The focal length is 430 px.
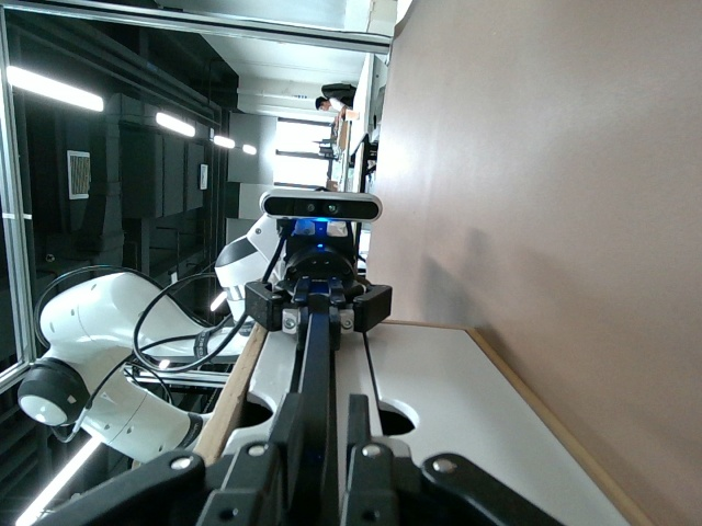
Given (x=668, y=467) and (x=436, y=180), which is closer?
(x=668, y=467)

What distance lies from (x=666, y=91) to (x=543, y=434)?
187 mm

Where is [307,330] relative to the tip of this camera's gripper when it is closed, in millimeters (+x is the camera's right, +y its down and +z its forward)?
(-22, -14, 136)

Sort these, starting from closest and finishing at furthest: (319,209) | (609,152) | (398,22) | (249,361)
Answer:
(609,152) < (249,361) < (319,209) < (398,22)

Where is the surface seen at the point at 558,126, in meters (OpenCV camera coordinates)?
(0.142, -0.096, 0.292)

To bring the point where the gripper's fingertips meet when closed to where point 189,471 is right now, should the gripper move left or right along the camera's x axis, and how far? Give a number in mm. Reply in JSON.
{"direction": "left", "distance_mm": 31}

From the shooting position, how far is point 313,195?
0.369 m

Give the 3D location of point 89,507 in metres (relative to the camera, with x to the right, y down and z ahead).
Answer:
(-0.059, 0.054, 0.094)

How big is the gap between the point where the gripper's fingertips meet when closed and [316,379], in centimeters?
4.3

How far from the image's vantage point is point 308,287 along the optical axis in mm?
342

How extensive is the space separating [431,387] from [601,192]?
0.158m

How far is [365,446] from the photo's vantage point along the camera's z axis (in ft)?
0.395

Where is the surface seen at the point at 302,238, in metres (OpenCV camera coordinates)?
(-0.046, -0.024, 0.381)

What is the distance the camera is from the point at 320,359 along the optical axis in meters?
0.230

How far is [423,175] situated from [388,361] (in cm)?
44.9

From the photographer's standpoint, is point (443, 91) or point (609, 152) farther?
point (443, 91)

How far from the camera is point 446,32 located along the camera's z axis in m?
0.625

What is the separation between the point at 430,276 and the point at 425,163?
0.675 ft

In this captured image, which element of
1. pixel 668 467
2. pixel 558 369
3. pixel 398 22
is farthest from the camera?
pixel 398 22

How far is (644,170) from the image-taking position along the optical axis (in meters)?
0.208

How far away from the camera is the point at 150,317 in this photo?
58.7 cm

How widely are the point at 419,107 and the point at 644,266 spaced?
647 millimetres

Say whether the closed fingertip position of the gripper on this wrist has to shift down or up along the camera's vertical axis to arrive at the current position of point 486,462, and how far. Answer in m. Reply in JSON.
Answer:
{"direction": "down", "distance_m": 0.039}

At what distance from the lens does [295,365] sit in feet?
0.949

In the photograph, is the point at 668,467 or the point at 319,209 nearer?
the point at 668,467

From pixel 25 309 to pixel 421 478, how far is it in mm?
1666

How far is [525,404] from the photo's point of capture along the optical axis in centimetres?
27.1
